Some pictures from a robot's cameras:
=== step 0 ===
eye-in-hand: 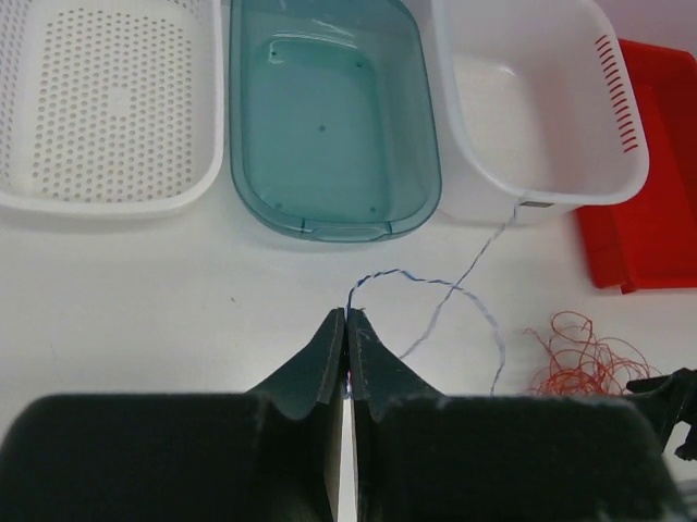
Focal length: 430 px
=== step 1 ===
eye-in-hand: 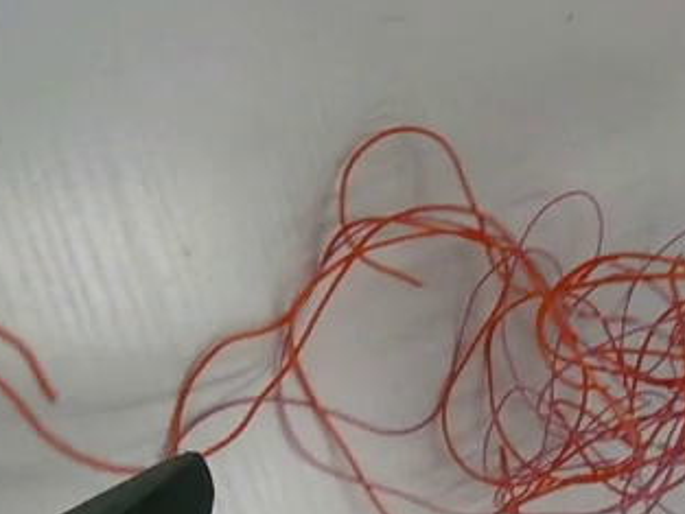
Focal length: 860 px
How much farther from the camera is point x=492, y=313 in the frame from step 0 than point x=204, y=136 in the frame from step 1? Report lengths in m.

0.307 m

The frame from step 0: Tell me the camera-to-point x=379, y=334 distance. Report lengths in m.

0.536 m

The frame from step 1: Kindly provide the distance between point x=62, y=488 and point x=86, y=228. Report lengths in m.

0.076 m

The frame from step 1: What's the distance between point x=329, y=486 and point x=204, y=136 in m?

0.124 m

